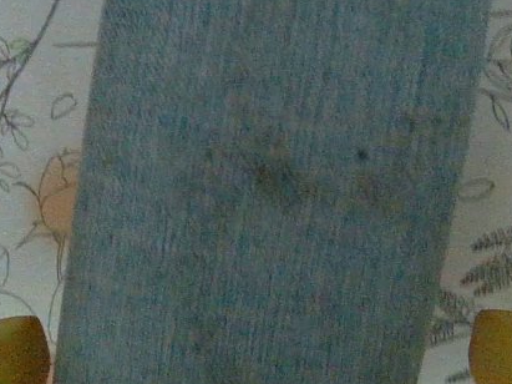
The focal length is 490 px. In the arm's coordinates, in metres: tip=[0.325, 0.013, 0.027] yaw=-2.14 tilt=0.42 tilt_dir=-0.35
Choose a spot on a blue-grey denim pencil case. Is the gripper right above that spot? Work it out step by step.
Blue-grey denim pencil case: at (275, 168)
Spot straight below the gripper: (260, 340)
Error right in the picture ≈ 0.005 m
Error up in the picture ≈ 0.034 m
Picture right, in the arm's axes = (cos(yaw), sin(yaw)) = (cos(-2.14), sin(-2.14)) = (-0.539, -0.842)
Picture up, in the arm's axes = (-sin(yaw), cos(yaw)) = (0.842, -0.539)
Move = error right * picture right + error up * picture up = 0.005 * (-0.539, -0.842) + 0.034 * (0.842, -0.539) = (0.026, -0.023) m
Target = tip + move = (0.325, 0.013) + (0.026, -0.023) = (0.351, -0.010) m
Distance to move = sqrt(0.026^2 + (-0.023)^2) = 0.035 m
Lined up (within 0.02 m)? 0.035 >= 0.02, so no
